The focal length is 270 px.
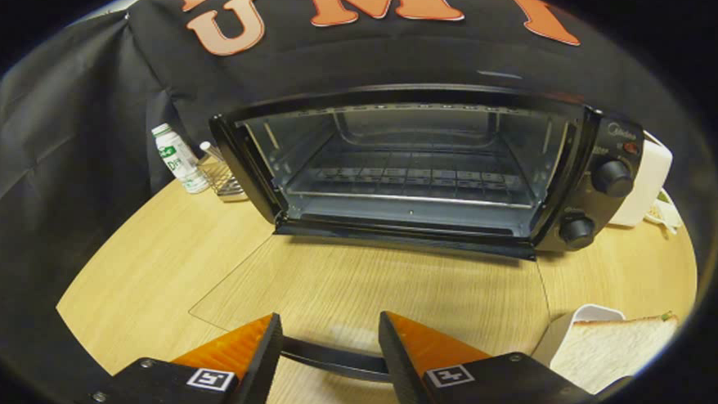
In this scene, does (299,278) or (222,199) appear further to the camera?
(222,199)

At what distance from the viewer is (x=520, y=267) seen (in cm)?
23.6

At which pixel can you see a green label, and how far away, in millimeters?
(179,159), 453 millimeters

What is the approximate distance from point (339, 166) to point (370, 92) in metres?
0.212

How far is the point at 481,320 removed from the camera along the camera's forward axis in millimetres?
203

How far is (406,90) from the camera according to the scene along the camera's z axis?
0.164 metres

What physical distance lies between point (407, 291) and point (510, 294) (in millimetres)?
106

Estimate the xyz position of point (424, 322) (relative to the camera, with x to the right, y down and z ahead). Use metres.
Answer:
(0.062, 0.122, 0.213)

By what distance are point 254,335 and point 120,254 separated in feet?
1.683

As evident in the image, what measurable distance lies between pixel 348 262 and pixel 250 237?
15.4cm

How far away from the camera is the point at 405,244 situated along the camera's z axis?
0.866 ft

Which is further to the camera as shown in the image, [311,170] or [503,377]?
[311,170]

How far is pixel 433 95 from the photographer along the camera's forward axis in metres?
0.159

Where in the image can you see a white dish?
(572,323)

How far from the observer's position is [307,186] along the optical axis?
1.087 ft

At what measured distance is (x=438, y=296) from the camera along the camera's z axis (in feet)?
0.762

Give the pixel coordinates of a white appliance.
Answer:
[649, 184]

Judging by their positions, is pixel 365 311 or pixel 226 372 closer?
pixel 226 372

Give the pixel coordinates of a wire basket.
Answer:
(224, 177)

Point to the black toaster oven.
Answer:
(420, 167)

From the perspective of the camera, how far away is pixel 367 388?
172 mm

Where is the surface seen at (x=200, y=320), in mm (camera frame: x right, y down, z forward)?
(-183, 157, 244)
